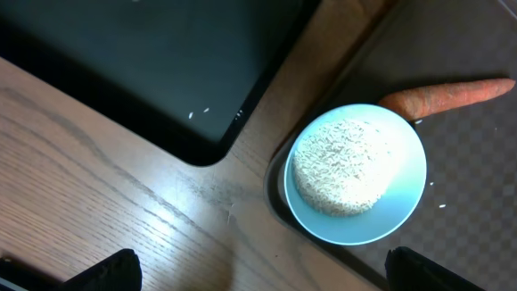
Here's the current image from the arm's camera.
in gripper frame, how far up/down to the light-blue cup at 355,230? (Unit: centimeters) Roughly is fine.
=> Go 10 cm down.
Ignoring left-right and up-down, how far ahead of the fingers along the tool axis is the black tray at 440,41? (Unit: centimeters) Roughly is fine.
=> 22 cm in the pointing direction.
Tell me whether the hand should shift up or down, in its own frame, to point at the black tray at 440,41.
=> It's up.
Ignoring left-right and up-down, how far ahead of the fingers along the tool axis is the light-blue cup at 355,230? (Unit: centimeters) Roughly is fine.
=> 14 cm in the pointing direction.
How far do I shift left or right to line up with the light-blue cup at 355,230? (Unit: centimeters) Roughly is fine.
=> 9 cm right, approximately.
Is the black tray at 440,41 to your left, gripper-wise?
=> Nope.
